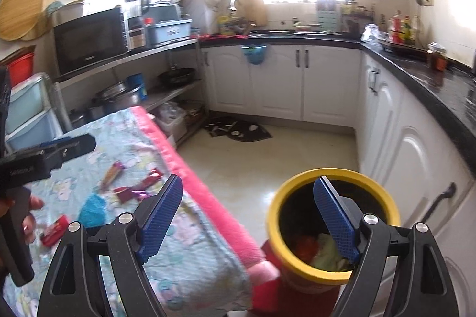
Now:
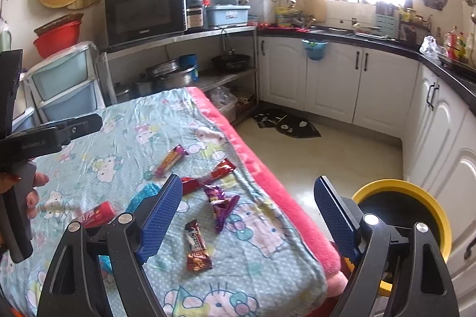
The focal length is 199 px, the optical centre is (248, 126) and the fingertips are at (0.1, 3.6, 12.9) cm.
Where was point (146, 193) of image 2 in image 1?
[93, 205]
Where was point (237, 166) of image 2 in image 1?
[164, 173]
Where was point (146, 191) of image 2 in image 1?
[92, 204]
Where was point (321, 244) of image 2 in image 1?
[236, 235]
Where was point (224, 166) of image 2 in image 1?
[153, 174]
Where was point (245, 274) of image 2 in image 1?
[169, 264]
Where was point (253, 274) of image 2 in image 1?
[176, 264]
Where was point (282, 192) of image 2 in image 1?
[202, 192]
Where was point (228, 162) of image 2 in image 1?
[157, 171]
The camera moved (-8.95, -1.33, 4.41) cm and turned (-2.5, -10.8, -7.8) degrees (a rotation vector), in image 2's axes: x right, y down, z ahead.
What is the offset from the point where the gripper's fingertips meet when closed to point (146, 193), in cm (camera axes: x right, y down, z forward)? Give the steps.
Same point in image 1: (93, 205)
Lens distortion: too large to triangulate
Depth: about 25.0 cm
Right of the camera: about -14.7 cm
Down from the camera: about 9.7 cm
From the fingertips = (right, down, depth) - fingertips = (-14.7, 9.7, 25.0) - (0.1, 3.6, 12.9) = (-14.8, 6.1, 12.1) cm
Between the fingers? no
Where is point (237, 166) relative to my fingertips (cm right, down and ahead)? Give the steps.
Same point in image 1: (164, 173)
Lens distortion: too large to triangulate
Depth: about 37.9 cm
Right of the camera = (x - centre x) * depth / focal length = (237 - 248) * 37.9 / 199 = -2.1 cm
Down from the camera = (y - centre y) * depth / focal length = (166 - 126) * 37.9 / 199 = 7.6 cm
From the fingertips = (right, down, depth) - fingertips = (-2.1, 7.6, 37.9) - (0.1, 3.6, 12.9) = (-2.2, 4.0, 25.0) cm
Between the fingers? no
